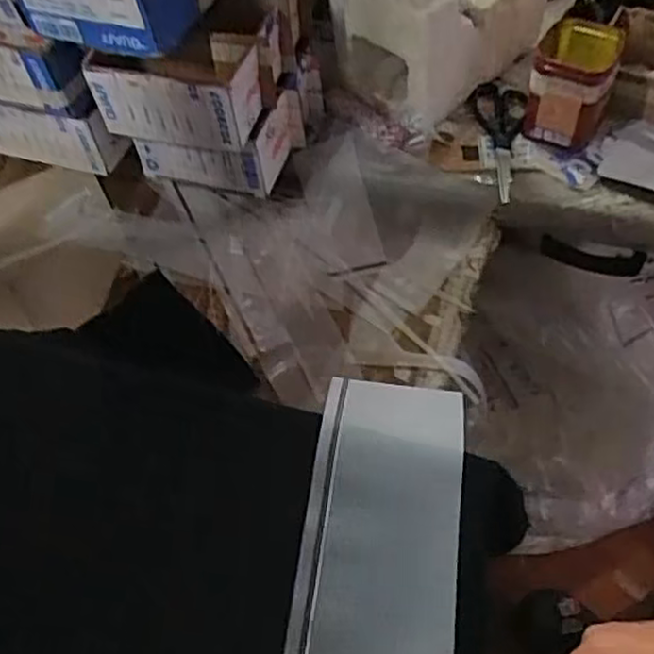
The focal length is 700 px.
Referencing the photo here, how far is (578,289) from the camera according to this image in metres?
1.181

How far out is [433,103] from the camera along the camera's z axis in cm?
82.5

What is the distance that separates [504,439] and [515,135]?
1.466 feet

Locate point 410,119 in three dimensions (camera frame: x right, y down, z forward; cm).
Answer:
(9.7, -23.2, 83.0)

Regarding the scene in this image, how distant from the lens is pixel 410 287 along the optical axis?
75.7 cm

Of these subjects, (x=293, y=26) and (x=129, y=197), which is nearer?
(x=293, y=26)

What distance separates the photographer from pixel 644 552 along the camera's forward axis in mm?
1227

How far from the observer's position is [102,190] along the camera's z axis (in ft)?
2.871

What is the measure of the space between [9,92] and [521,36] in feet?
1.913

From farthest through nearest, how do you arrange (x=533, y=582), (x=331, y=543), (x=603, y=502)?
(x=533, y=582), (x=603, y=502), (x=331, y=543)

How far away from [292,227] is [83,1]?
295 millimetres

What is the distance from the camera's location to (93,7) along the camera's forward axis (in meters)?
0.694

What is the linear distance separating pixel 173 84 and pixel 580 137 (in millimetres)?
442

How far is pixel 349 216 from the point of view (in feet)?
2.694

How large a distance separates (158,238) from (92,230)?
0.241 ft

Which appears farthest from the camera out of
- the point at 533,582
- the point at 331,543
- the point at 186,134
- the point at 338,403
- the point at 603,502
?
the point at 533,582

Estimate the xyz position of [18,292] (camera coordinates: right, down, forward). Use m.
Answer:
(-0.345, -0.036, 0.808)

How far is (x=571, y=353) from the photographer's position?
1015 millimetres

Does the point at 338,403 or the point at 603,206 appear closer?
the point at 338,403

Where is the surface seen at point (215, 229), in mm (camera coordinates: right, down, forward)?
(-130, -111, 854)

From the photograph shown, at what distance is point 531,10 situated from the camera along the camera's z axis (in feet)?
2.846

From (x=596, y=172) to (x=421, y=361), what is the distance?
29.8 cm

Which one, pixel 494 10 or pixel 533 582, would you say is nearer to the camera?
pixel 494 10
